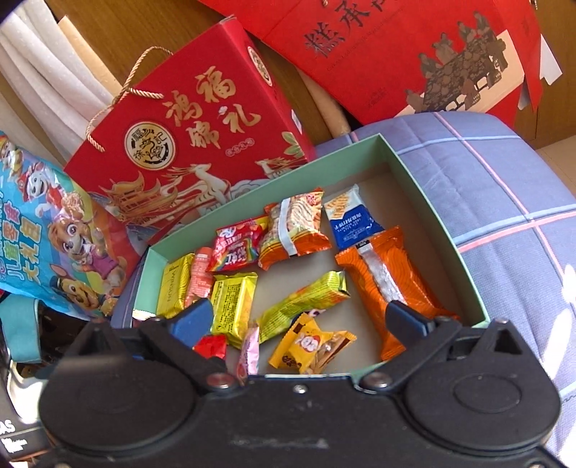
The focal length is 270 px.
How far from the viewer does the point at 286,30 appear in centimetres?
27.6

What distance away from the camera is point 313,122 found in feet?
1.364

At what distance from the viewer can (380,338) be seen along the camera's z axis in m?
0.209

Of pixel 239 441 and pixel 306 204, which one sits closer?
pixel 239 441

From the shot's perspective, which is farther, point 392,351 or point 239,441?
point 392,351

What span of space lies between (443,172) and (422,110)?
175 millimetres

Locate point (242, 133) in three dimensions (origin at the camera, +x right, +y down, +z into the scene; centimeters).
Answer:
(-6.5, -11.9, 28.7)

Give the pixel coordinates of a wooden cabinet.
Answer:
[119, 25]

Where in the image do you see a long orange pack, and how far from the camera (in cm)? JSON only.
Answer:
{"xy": [389, 284], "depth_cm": 21.1}

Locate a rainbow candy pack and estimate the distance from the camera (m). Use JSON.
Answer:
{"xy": [236, 250], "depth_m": 0.328}

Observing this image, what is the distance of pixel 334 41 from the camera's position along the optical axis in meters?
0.294

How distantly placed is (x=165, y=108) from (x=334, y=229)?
233mm

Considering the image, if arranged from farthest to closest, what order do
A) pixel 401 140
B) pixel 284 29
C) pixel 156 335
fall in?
pixel 401 140 > pixel 284 29 > pixel 156 335

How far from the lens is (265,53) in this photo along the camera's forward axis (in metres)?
0.311

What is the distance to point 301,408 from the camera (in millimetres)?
48

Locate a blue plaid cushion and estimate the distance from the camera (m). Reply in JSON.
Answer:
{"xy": [504, 201], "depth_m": 0.227}

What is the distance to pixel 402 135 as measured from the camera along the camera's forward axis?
356mm

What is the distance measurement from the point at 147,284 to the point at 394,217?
13.81 inches

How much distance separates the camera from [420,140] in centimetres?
33.5

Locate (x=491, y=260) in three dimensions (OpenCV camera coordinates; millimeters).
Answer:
(177, 21, 199)

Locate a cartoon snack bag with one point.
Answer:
(47, 245)

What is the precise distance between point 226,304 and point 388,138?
0.317m

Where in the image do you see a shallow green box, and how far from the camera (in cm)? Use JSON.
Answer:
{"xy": [432, 215], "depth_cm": 20.3}
